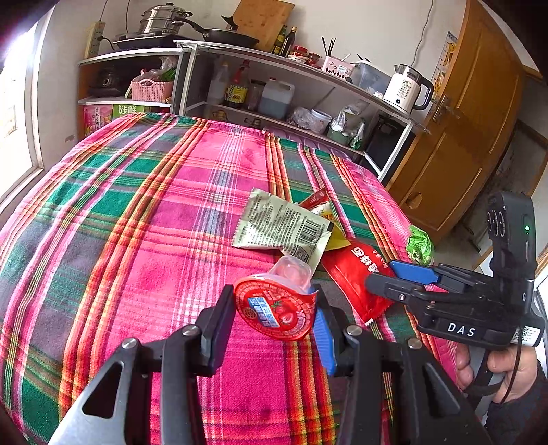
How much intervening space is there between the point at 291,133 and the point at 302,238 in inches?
42.84

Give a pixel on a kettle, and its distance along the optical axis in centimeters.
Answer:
[406, 89], 60.2 centimeters

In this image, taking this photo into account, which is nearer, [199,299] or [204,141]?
[199,299]

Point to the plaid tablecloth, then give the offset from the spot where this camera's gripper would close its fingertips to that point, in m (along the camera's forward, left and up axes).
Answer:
(137, 223), offset (0.026, 0.115, 0.046)

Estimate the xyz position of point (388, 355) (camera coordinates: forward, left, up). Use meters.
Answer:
(0.061, -0.044, -0.045)

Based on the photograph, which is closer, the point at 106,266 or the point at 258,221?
the point at 106,266

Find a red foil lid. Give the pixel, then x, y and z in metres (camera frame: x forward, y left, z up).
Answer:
[276, 308], at (0.102, -0.003, -0.037)

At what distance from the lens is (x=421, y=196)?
1.043 m

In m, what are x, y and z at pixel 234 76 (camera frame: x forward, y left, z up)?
(0.861, 0.188, 0.829)

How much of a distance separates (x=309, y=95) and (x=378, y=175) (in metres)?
0.634

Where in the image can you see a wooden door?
(473, 137)

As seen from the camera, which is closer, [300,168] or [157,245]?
[157,245]

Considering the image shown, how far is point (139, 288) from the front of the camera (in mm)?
121

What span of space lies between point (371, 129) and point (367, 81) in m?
0.389

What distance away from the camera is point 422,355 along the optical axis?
52 mm

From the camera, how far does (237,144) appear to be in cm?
32.9

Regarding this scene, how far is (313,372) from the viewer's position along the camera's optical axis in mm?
117

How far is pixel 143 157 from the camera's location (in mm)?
226

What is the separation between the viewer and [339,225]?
0.814 feet

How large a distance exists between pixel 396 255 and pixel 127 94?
1199 mm

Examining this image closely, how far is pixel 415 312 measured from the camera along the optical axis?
0.115 m
